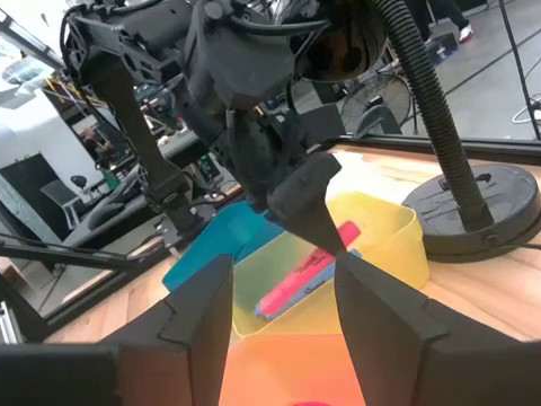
Checking point 463,139 against point 130,19, the farther from the camera turns out to be point 463,139.
Checking point 147,298 against point 87,34, the farther from the camera turns out to be point 147,298.
Checking point 201,18 against point 96,88, the farther from the camera turns out to be point 96,88.
From the lens, point 353,179 is about 60.5 cm away.
